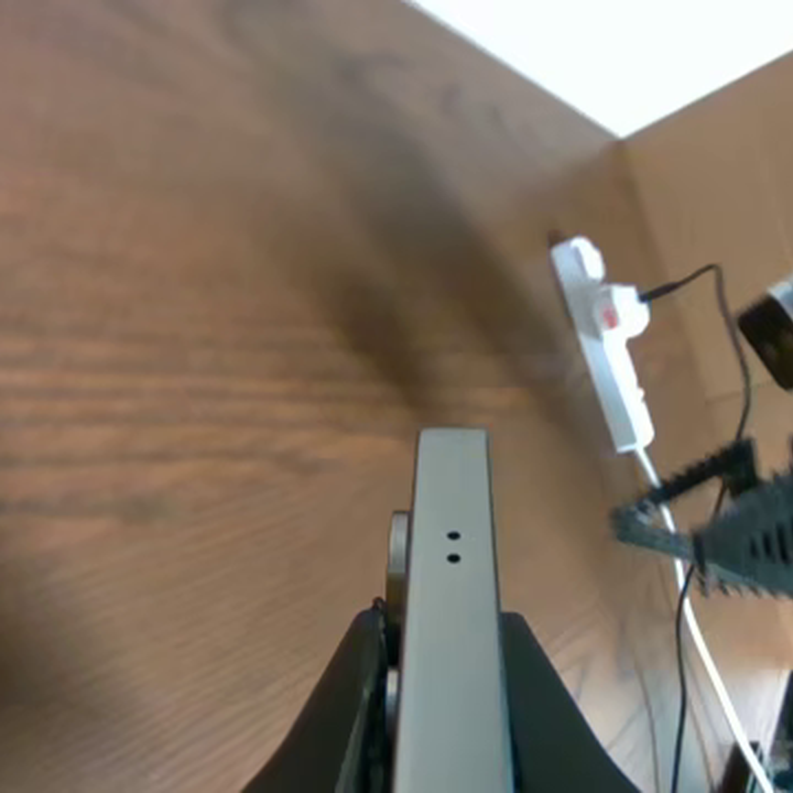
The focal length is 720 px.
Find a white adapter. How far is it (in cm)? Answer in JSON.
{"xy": [606, 309], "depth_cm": 65.5}
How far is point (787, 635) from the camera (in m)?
1.055
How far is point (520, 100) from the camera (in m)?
0.762
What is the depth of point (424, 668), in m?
0.074
